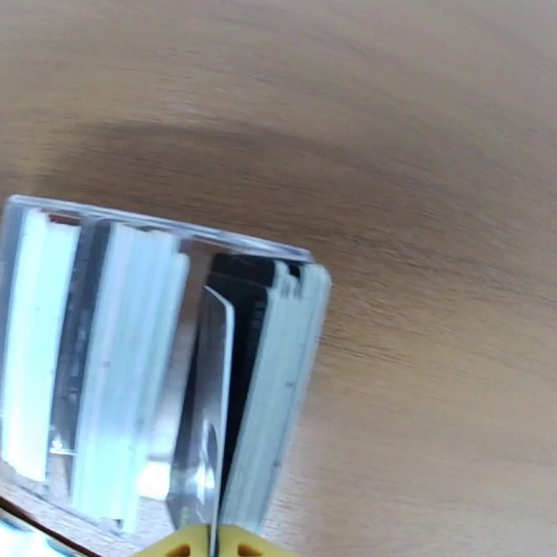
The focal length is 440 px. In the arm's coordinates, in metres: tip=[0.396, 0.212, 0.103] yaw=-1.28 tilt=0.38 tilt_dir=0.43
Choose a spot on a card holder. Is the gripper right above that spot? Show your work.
Card holder: pixel (107, 302)
Going straight down, the gripper lands at: (238, 516)
Gap right in the image ≈ -0.036 m
Gap up in the image ≈ 0.049 m
Image right, in the arm's axes = (cos(yaw), sin(yaw)) = (cos(-1.28), sin(-1.28)) = (0.287, -0.958)
Image up, in the arm's axes = (-sin(yaw), cos(yaw)) = (0.958, 0.287)
Move = gap right × image right + gap up × image up = -0.036 × (0.287, -0.958) + 0.049 × (0.958, 0.287) = (0.037, 0.049) m
Goal = tip + move = (0.396, 0.212) + (0.037, 0.049) = (0.433, 0.261) m
Length of the move = √(0.037² + 0.049²) = 0.061 m
Lined up (within 0.02 m)? 0.061 ≥ 0.02, so no
